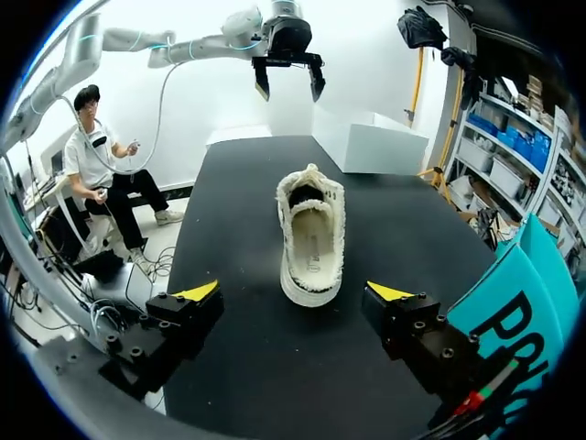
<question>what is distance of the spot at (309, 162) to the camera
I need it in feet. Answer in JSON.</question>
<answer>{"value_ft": 1.8}</answer>
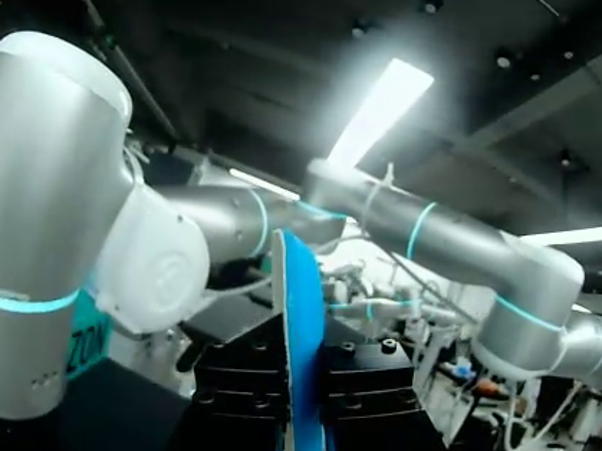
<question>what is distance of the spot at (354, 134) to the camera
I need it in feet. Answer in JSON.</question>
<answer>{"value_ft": 7.4}</answer>
